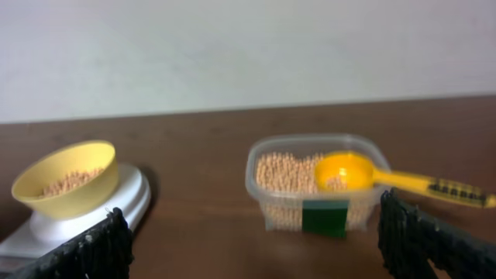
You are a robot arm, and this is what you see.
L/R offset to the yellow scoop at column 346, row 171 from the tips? 11.8 cm right
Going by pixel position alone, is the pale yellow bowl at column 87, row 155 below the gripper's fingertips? no
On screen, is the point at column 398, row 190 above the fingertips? yes
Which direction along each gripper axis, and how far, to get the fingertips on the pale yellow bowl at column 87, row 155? 23.9 cm left, 10.7 cm down, 25.5 cm forward
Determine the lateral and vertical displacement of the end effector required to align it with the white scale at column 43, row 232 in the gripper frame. 23.8 cm left, 15.1 cm down
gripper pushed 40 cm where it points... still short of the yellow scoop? no
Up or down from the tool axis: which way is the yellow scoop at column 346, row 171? down
